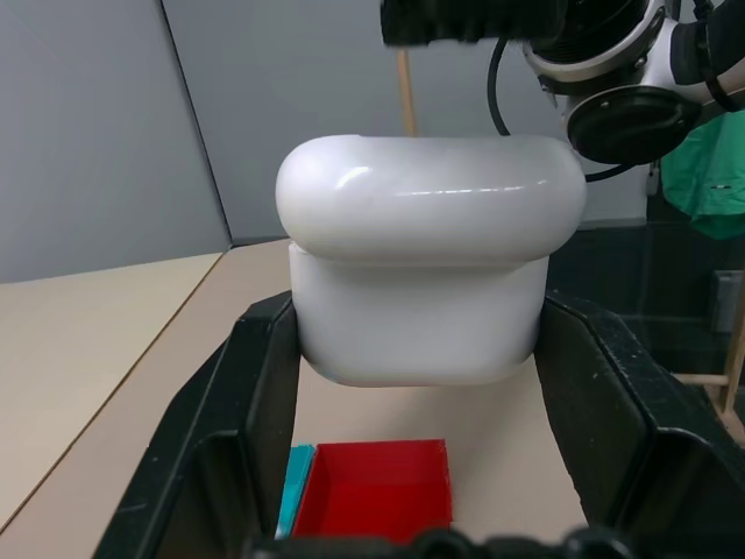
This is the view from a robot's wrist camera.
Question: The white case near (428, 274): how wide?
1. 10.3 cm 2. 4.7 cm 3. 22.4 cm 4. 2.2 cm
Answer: 2

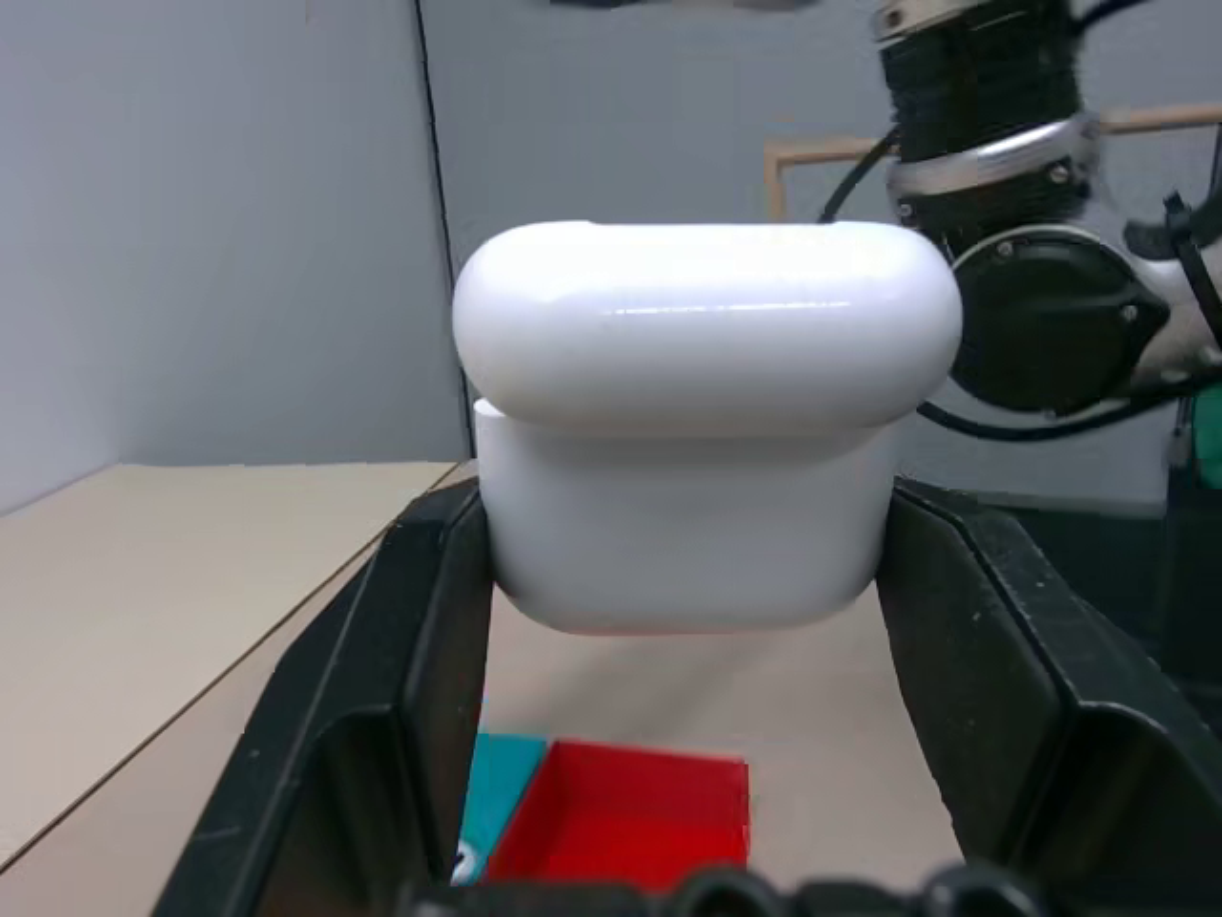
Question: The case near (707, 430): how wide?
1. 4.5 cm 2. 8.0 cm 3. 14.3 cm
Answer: 1

